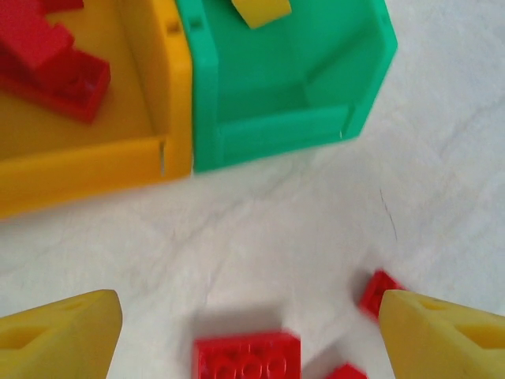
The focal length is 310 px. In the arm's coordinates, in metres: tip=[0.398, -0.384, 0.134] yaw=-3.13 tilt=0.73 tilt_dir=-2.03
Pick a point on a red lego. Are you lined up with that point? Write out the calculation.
Red lego: at (260, 355)
Where the gripper would land, going straight down: (183, 278)
Error right in the picture: about 0.043 m
Error up in the picture: about -0.046 m
Picture right, in the arm's axes = (cos(yaw), sin(yaw)) = (cos(-3.13), sin(-3.13)) = (-1.000, -0.012)
Picture up, in the arm's axes = (-sin(yaw), cos(yaw)) = (0.012, -1.000)
Move = error right * picture right + error up * picture up = 0.043 * (-1.000, -0.012) + (-0.046) * (0.012, -1.000) = (-0.044, 0.045) m
Goal = tip + move = (0.398, -0.384) + (-0.044, 0.045) = (0.354, -0.339) m
Distance to move = sqrt((-0.044)^2 + 0.045^2) = 0.063 m
Lined up (within 0.02 m)? 0.063 >= 0.02, so no
